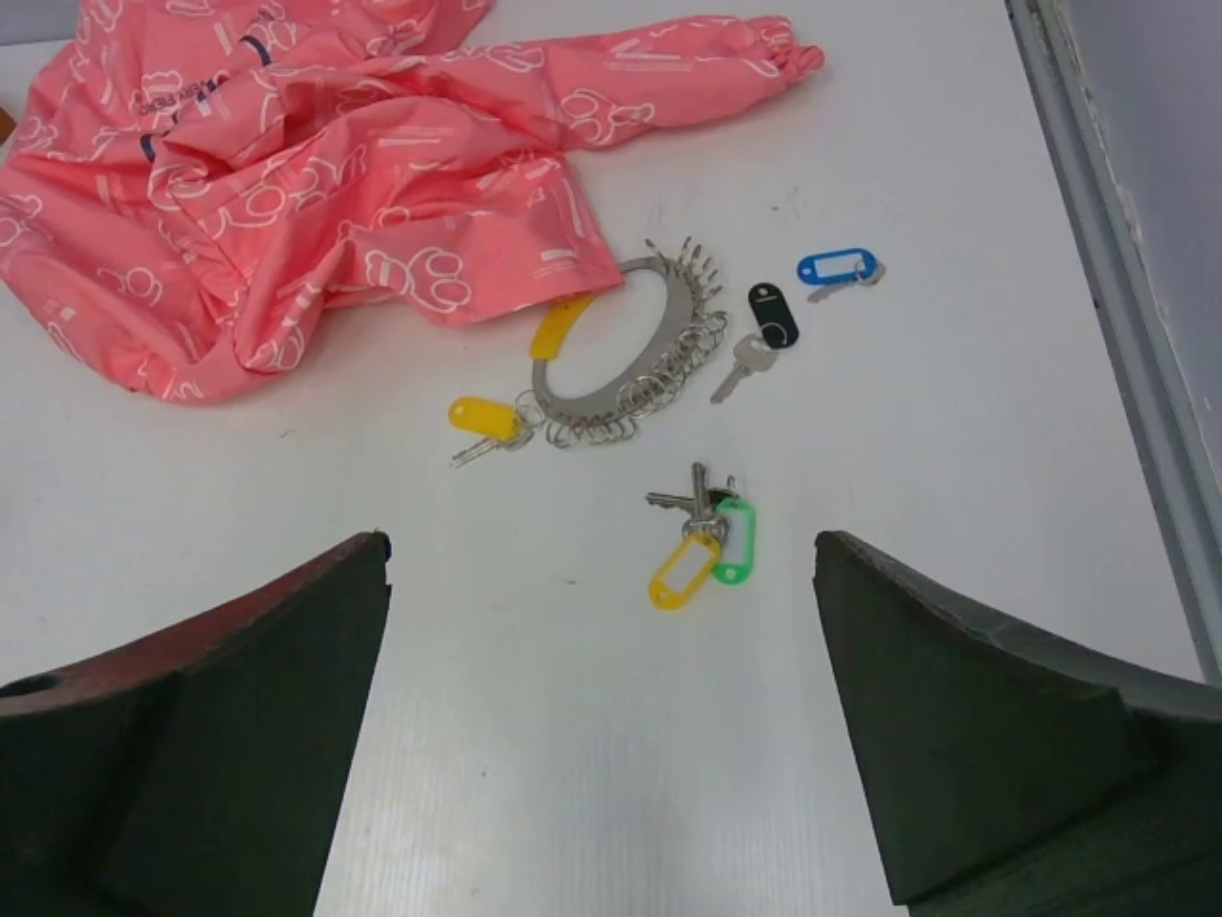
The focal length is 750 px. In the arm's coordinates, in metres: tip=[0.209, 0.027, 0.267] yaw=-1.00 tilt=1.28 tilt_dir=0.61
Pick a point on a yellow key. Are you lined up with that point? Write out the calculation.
Yellow key: pixel (684, 572)
Going straight down, the gripper lands at: (663, 681)
Offset right in the picture ≈ 0.013 m
Offset up in the picture ≈ 0.058 m
Picture right, in the arm's axes = (cos(yaw), sin(yaw)) = (cos(-1.00), sin(-1.00)) = (0.540, -0.841)
Picture up, in the arm's axes = (-sin(yaw), cos(yaw)) = (0.841, 0.540)
Move = offset right · picture right + offset up · picture up = 0.013 · (0.540, -0.841) + 0.058 · (0.841, 0.540) = (0.056, 0.020) m
New position = tip + move = (0.209, 0.027) + (0.056, 0.020) = (0.265, 0.047) m
Length of the move = √(0.056² + 0.020²) = 0.059 m
Lined up (within 0.02 m)? 0.059 ≥ 0.02, so no
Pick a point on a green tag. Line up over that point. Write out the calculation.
Green tag: pixel (736, 564)
Going straight down, the gripper lands at: (663, 681)
Offset right in the picture ≈ 0.042 m
Offset up in the picture ≈ 0.062 m
Picture right, in the arm's axes = (cos(yaw), sin(yaw)) = (cos(-1.00), sin(-1.00)) = (0.540, -0.841)
Picture up, in the arm's axes = (-sin(yaw), cos(yaw)) = (0.841, 0.540)
Move = offset right · picture right + offset up · picture up = 0.042 · (0.540, -0.841) + 0.062 · (0.841, 0.540) = (0.075, -0.002) m
New position = tip + move = (0.209, 0.027) + (0.075, -0.002) = (0.284, 0.025) m
Length of the move = √(0.075² + (-0.002)²) = 0.075 m
Already lined up (within 0.02 m)? 0.075 ≥ 0.02, so no
